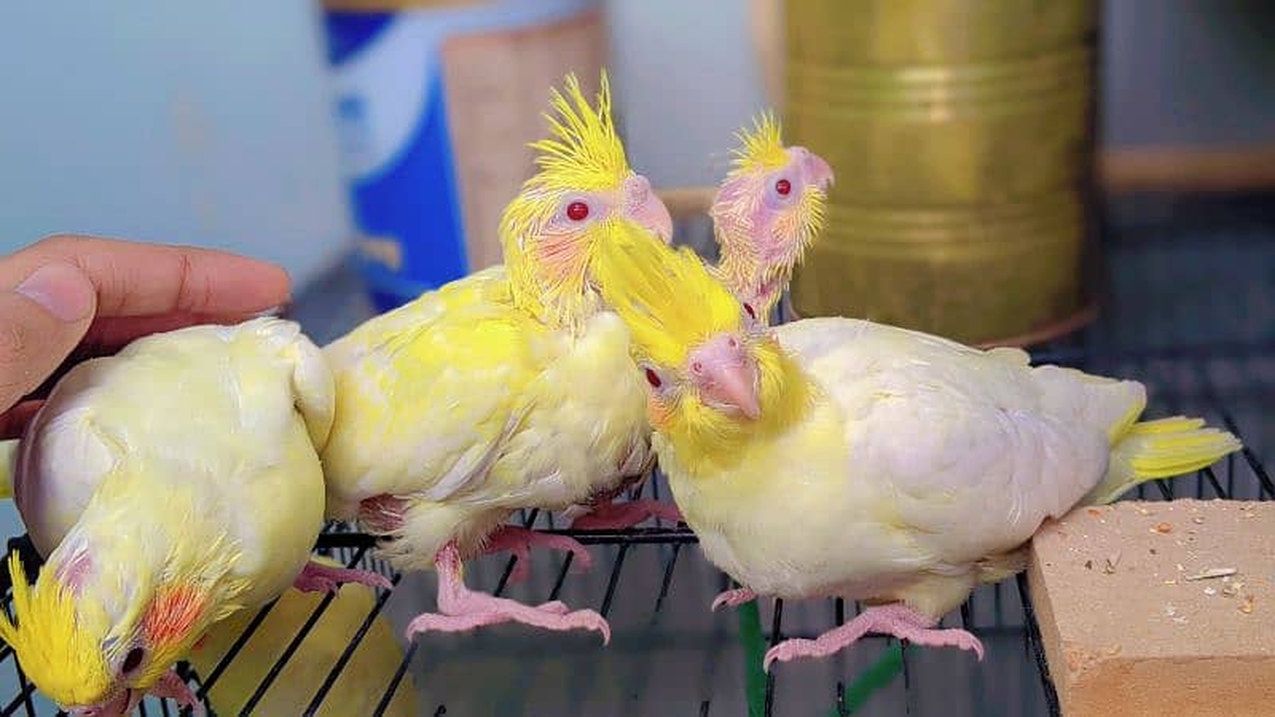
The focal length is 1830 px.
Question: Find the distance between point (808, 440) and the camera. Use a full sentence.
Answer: In camera coordinates, point (808, 440) has a depth of 0.389 metres.

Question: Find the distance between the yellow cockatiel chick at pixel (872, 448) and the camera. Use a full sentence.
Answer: In camera coordinates, the yellow cockatiel chick at pixel (872, 448) has a depth of 0.389 metres.

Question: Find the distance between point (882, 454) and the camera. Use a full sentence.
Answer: In camera coordinates, point (882, 454) has a depth of 0.388 metres.

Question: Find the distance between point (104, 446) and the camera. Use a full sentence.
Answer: In camera coordinates, point (104, 446) has a depth of 0.387 metres.

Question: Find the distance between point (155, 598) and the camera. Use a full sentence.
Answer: In camera coordinates, point (155, 598) has a depth of 0.365 metres.

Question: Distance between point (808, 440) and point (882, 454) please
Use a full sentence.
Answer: From point (808, 440) to point (882, 454) it is 0.016 metres.

